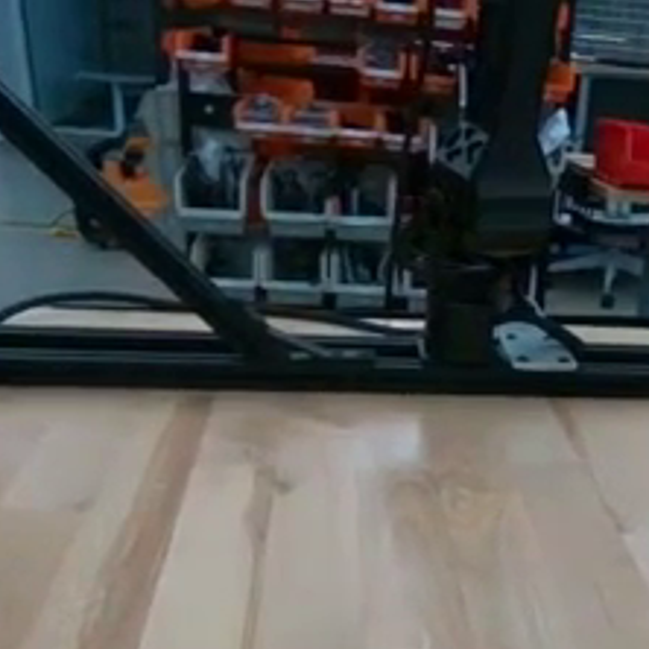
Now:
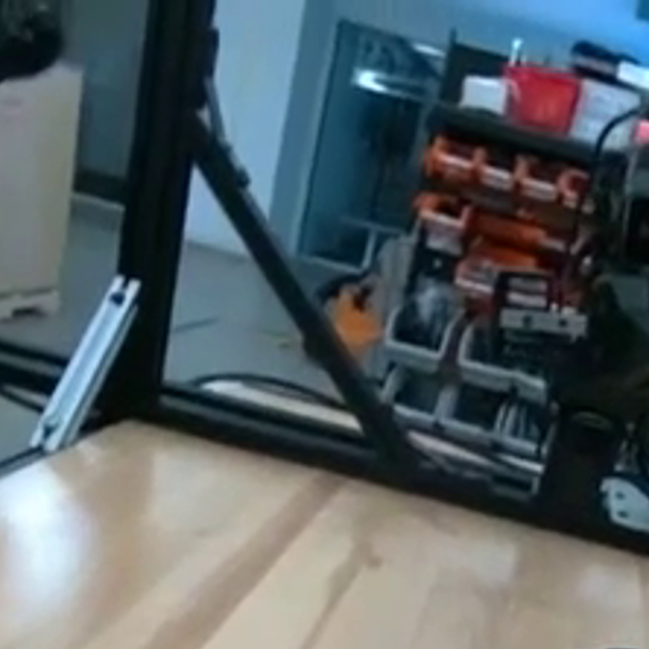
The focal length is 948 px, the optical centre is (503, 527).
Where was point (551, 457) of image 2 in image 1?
[430, 313]
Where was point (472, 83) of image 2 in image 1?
out of view
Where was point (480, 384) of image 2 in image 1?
[293, 234]
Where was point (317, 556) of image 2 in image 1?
[219, 497]
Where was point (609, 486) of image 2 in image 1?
[500, 331]
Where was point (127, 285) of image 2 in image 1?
out of view
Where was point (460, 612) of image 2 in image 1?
[398, 517]
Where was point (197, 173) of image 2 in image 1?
out of view
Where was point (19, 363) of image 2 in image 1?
out of view
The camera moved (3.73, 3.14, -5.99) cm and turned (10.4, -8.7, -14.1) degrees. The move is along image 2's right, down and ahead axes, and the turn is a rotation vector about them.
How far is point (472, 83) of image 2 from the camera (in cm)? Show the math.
In image 1: out of view, so can't triangulate
Depth ≈ 218.6 cm
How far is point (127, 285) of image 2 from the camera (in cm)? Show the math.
In image 1: out of view, so can't triangulate
Depth ≈ 70.2 cm
